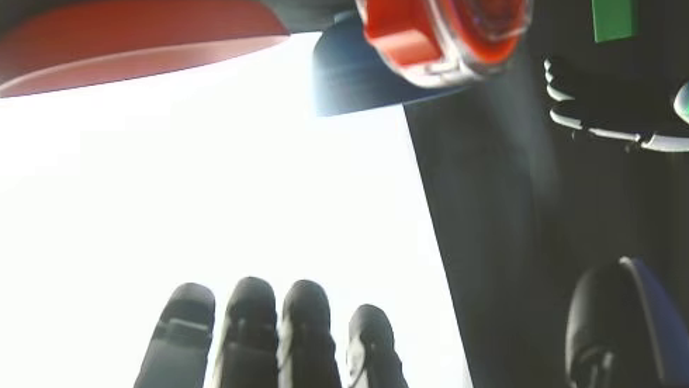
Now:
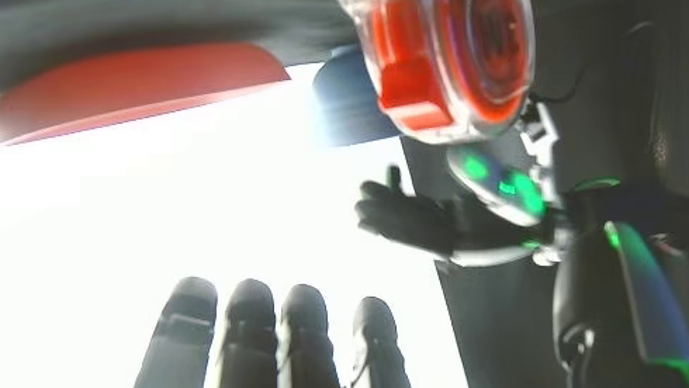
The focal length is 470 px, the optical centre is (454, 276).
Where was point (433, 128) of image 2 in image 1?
[422, 63]
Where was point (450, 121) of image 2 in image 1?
[439, 55]
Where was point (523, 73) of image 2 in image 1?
[520, 13]
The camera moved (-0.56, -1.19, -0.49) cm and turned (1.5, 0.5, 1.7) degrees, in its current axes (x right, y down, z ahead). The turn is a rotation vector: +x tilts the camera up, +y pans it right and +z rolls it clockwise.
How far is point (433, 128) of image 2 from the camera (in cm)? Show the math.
Match in image 1: (422, 63)
Lens distortion: small
Corrected for the turn = (422, 63) rotated by (-1.5, -0.5, -1.7) degrees = (412, 79)
Disparity in y = 79 - 128 = -49 px
Pixels from centre = 79 - 276 = -197 px
Depth = (focal length · move down - pixels from centre · move ahead) / disparity = (470 · (-1.19) - (-197) · (-0.49)) / (-49) = (-559.3 - 96.53) / (-49) = -655.83 / (-49) = 13.4 cm
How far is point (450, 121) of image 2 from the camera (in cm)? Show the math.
Match in image 1: (439, 55)
Lens distortion: small
Corrected for the turn = (439, 55) rotated by (-1.5, -0.5, -1.7) degrees = (429, 70)
Disparity in y = 70 - 121 = -51 px
Pixels from centre = 70 - 276 = -206 px
Depth = (focal length · move down - pixels from centre · move ahead) / disparity = (470 · (-1.19) - (-206) · (-0.49)) / (-51) = (-559.3 - 100.94) / (-51) = -660.24 / (-51) = 12.9 cm
